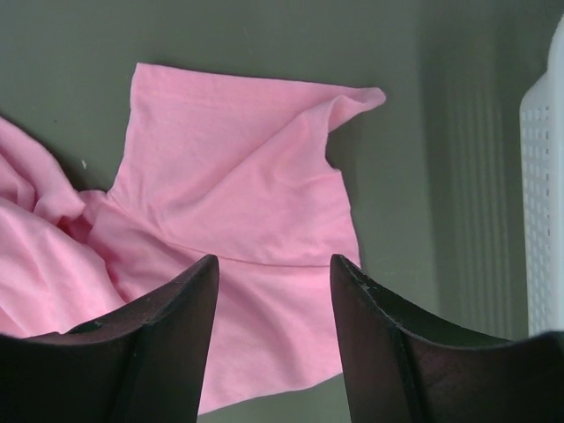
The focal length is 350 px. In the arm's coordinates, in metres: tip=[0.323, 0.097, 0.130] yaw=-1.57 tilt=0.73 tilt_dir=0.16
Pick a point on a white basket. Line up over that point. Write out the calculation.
White basket: pixel (541, 250)
Where the gripper would land: (296, 219)
Error right in the image ~ 0.154 m
Error up in the image ~ -0.009 m
Image right, in the arm's axes = (cos(yaw), sin(yaw)) = (cos(-1.57), sin(-1.57)) = (0.001, -1.000)
Image up, in the arm's axes = (-sin(yaw), cos(yaw)) = (1.000, 0.001)
Move = error right * image right + error up * image up = 0.154 * (0.001, -1.000) + (-0.009) * (1.000, 0.001) = (-0.009, -0.154) m
Target = tip + move = (0.323, 0.097) + (-0.009, -0.154) = (0.314, -0.057) m
Distance to move = sqrt((-0.009)**2 + (-0.154)**2) = 0.154 m
Already lined up (within 0.02 m)? 0.154 >= 0.02, so no
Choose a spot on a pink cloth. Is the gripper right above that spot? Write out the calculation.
Pink cloth: pixel (226, 176)
Where the gripper would land: (296, 219)
Error right in the image ~ -0.052 m
Error up in the image ~ 0.031 m
Image right, in the arm's axes = (cos(yaw), sin(yaw)) = (cos(-1.57), sin(-1.57)) = (0.001, -1.000)
Image up, in the arm's axes = (-sin(yaw), cos(yaw)) = (1.000, 0.001)
Move = error right * image right + error up * image up = -0.052 * (0.001, -1.000) + 0.031 * (1.000, 0.001) = (0.031, 0.052) m
Target = tip + move = (0.323, 0.097) + (0.031, 0.052) = (0.354, 0.149) m
Distance to move = sqrt(0.031**2 + 0.052**2) = 0.061 m
Lined up (within 0.02 m)? 0.061 >= 0.02, so no
